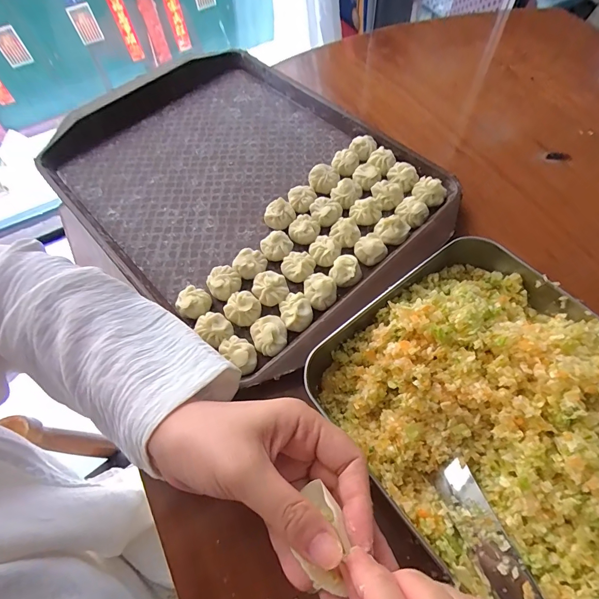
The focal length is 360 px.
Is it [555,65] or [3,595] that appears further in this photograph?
[555,65]

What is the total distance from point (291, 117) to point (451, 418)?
386 millimetres

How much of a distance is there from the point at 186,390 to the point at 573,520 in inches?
8.76

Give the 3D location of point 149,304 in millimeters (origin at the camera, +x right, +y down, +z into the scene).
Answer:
(-121, 4, 293)

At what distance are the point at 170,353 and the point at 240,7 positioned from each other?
210.1 cm

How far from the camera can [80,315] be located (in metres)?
0.258

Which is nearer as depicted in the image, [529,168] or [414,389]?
[414,389]

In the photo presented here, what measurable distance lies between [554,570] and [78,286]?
34.5cm

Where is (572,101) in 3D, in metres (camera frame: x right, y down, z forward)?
(0.335, -0.243, 0.445)

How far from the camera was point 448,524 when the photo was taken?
0.707 feet

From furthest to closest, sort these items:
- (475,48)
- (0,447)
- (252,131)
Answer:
(475,48) > (252,131) > (0,447)

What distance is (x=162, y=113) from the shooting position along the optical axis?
470 millimetres

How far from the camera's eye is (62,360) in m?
0.247

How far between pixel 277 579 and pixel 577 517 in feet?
0.583

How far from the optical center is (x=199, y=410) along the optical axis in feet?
0.702

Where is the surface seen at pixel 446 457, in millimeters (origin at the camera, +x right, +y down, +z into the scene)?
(94, 101, 232)

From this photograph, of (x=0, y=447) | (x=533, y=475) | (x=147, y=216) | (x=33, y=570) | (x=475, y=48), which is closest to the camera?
(x=533, y=475)

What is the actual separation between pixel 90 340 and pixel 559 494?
0.297 meters

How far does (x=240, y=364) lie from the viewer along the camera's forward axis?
11.05 inches

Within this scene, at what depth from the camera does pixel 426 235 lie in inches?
12.43

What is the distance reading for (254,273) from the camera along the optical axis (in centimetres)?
32.8

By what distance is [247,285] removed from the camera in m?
0.326

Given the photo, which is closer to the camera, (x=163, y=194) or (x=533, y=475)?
(x=533, y=475)
